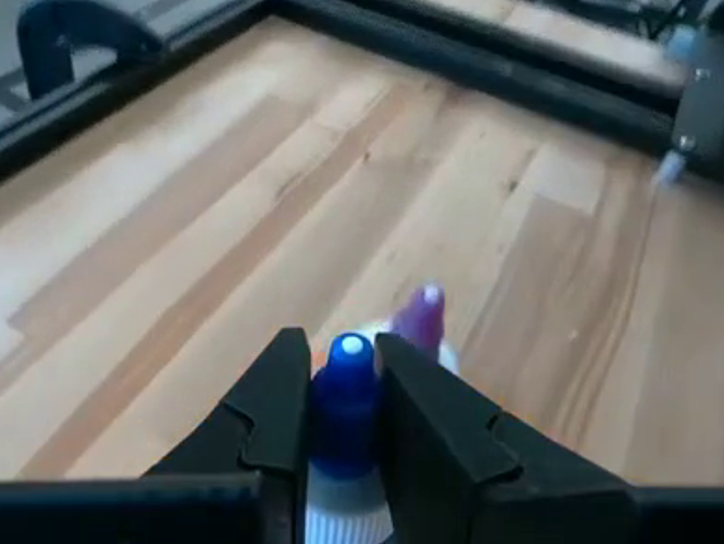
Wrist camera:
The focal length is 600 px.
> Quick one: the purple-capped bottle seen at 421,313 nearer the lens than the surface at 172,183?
Yes
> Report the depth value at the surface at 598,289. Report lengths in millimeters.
Around 327 mm
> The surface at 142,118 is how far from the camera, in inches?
Around 14.3 in
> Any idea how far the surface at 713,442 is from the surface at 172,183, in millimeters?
Around 288 mm
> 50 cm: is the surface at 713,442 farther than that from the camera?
No
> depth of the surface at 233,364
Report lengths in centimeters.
Around 25.5 cm
